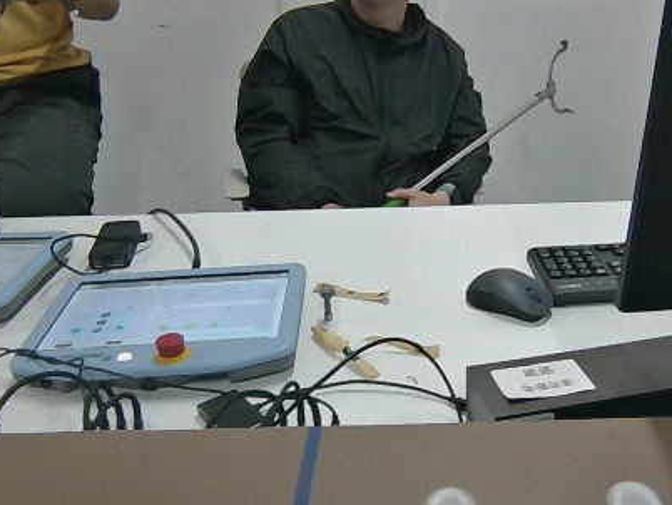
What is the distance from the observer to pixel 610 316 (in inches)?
34.64

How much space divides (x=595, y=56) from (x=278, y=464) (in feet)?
6.862

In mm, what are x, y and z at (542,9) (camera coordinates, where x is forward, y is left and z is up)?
(2260, -609, 719)

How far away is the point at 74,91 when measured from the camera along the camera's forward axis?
5.312 feet

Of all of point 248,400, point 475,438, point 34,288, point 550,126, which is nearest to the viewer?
point 475,438

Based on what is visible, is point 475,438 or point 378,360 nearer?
point 475,438

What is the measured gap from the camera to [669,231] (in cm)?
58.9

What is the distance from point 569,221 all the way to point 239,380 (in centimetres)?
57.7

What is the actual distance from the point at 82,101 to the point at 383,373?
108.8 centimetres

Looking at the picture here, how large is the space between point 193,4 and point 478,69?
86.6cm

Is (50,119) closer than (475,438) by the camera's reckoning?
No

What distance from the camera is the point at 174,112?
2466 millimetres

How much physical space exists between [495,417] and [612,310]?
34.1cm

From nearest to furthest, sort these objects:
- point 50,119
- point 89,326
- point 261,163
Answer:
point 89,326 < point 50,119 < point 261,163

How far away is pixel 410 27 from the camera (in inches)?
68.90

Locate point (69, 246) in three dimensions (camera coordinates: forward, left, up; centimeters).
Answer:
(112.2, 37.1, 0.7)

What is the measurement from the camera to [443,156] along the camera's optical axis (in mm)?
1742

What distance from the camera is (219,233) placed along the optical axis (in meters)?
1.178

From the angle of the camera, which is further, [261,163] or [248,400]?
[261,163]

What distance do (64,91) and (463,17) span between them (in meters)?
1.203

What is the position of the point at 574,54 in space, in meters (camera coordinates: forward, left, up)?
(2.310, -0.722, 0.602)

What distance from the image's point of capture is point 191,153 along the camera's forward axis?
8.254 ft

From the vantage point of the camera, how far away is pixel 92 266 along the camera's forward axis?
3.569ft
